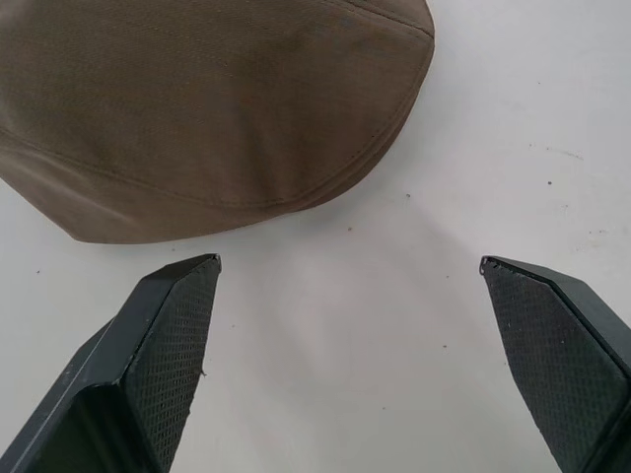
[request] Depth estimate for pixel column 453, row 189, please. Answer in a sentence.
[reply] The distance between the lens and pixel column 453, row 189 is 164mm.
[request] what's the real distance pixel column 149, row 73 to pixel column 276, row 191
Answer in a sentence.
[reply] Pixel column 149, row 73 and pixel column 276, row 191 sit about 62mm from each other.
[request] For this image, determine the depth of pixel column 149, row 73. Answer in a sentence.
[reply] From the lens, pixel column 149, row 73 is about 131mm away.
[request] Give me the range from the camera to pixel column 322, row 279. Answer in a sentence.
[reply] Pixel column 322, row 279 has a depth from the camera of 163mm.
[request] distance camera pixel column 191, row 83
Answer in a sentence.
[reply] Looking through the camera, pixel column 191, row 83 is about 134mm away.
